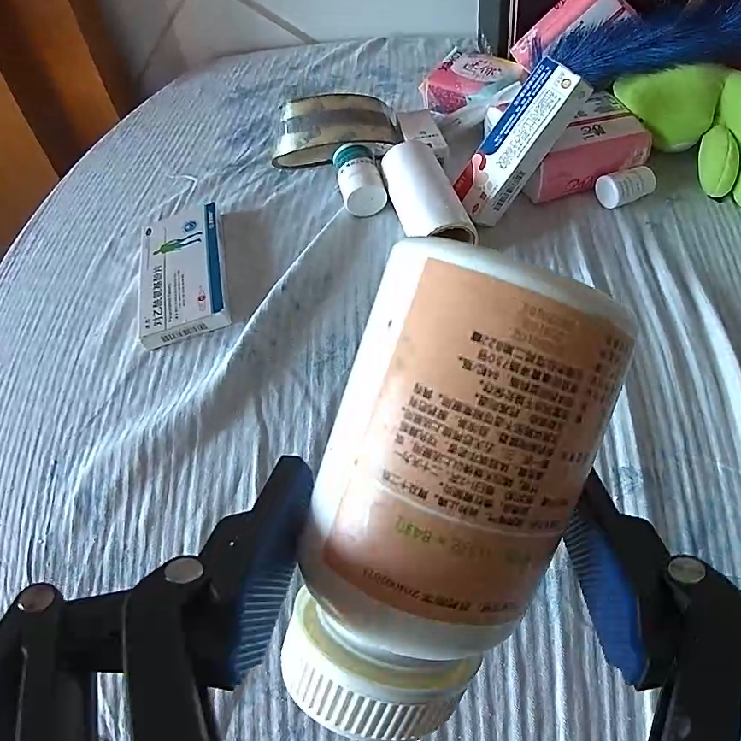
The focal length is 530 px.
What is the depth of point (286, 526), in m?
0.092
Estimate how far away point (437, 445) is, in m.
0.081
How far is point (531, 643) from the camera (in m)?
0.241
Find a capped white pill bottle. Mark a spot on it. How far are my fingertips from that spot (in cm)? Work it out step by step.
Where the fingertips would meet: at (429, 472), depth ≈ 13.1 cm
Capped white pill bottle: at (466, 440), depth ≈ 8.1 cm
Ahead = object depth - fingertip depth = 8.1 - 13.1 = -5.0 cm
Right of the fingertips ≈ 0.6 cm
Down from the fingertips ≈ -1.8 cm
Straight-line distance = sqrt(ahead^2 + right^2 + down^2) = sqrt((-5.0)^2 + 0.6^2 + (-1.8)^2) = 5.3 cm
